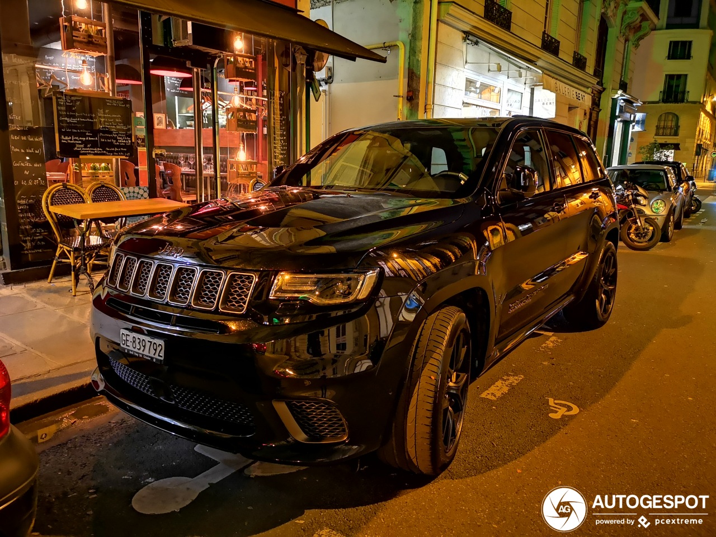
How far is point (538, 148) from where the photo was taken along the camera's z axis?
4281 mm

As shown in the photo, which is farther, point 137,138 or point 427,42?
point 427,42

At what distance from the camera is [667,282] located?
7980 mm

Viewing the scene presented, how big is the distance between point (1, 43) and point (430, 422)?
20.5 ft

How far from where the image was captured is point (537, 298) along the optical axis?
4055 millimetres

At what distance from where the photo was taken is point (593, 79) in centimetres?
2319

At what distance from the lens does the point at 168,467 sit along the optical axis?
3.03m

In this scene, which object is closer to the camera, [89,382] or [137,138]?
[89,382]

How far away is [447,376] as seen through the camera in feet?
9.12

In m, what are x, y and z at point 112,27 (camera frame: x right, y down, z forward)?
(-3.24, -3.17, 7.43)

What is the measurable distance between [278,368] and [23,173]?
5593 mm

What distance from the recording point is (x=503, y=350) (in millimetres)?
3592

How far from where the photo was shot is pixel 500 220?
135 inches

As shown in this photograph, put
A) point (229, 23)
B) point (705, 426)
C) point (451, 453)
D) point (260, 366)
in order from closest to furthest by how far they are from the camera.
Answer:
point (260, 366) < point (451, 453) < point (705, 426) < point (229, 23)

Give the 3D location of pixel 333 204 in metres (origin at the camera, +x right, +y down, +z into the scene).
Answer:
(-0.15, -0.38, 3.32)

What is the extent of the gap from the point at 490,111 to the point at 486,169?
13.0 metres

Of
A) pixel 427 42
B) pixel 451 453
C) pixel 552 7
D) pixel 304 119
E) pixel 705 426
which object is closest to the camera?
pixel 451 453

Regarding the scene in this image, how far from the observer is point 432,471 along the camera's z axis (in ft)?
9.27

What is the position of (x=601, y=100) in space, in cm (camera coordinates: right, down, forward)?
(1124, -775, 2606)

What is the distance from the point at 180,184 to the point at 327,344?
741cm

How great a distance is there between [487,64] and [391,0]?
11.0ft

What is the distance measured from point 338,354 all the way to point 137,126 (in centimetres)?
652

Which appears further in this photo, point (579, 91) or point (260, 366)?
point (579, 91)
